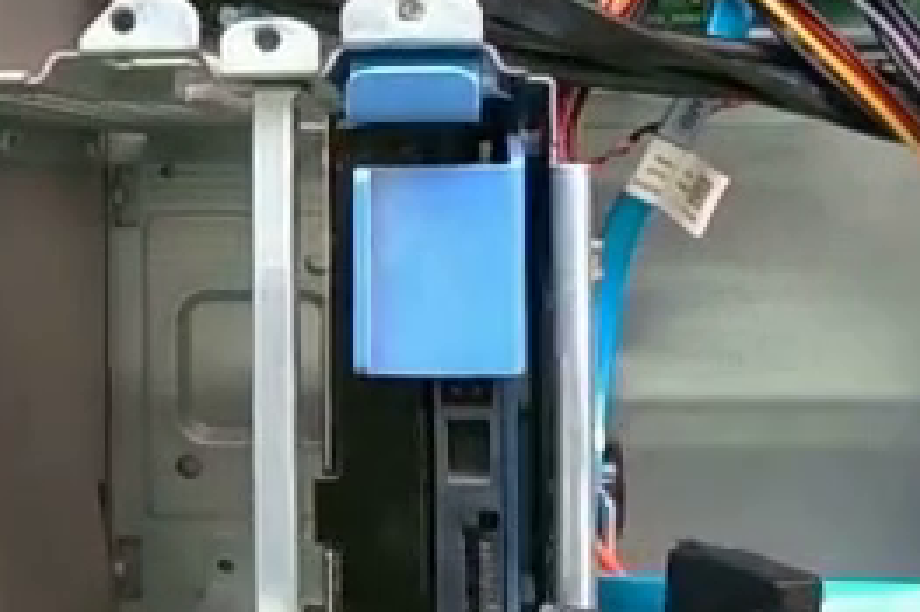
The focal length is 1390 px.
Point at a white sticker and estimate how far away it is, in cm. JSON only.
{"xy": [673, 180], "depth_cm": 27.5}
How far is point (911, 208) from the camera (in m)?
0.324
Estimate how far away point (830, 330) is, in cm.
32.5
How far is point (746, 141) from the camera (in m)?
0.326
